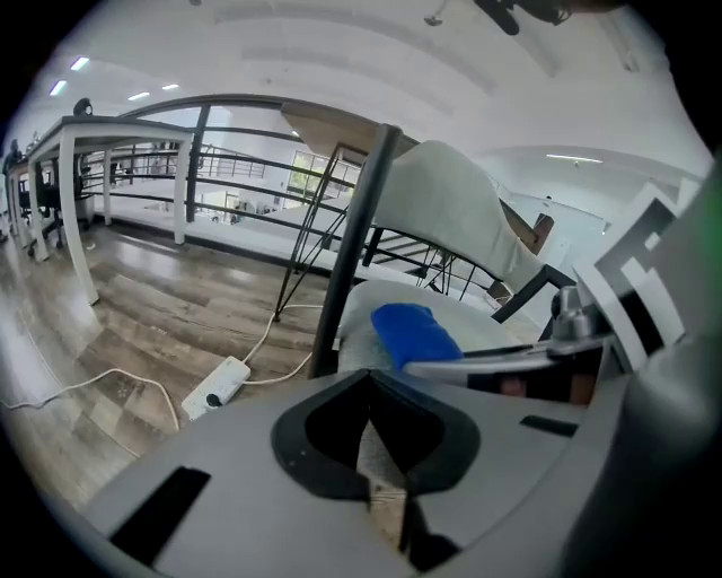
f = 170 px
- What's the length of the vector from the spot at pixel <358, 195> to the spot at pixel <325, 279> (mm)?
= 1022
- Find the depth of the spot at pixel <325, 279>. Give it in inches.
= 43.7
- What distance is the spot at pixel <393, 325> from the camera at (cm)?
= 14.4
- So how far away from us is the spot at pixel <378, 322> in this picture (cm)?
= 15.4
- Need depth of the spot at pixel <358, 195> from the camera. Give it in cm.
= 11.8
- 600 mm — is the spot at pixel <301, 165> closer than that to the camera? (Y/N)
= N
